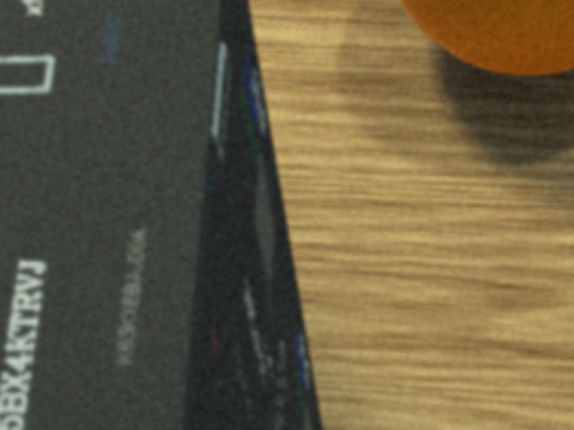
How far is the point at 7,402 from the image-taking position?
219 millimetres

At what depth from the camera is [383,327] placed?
54.8 cm

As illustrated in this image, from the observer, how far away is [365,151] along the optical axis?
58.3 cm

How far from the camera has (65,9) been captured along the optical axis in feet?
0.82

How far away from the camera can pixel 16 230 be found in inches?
9.14

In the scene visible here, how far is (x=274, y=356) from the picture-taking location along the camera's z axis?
0.29m

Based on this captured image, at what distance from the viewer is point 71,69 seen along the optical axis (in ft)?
0.81

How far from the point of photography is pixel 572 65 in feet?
1.86
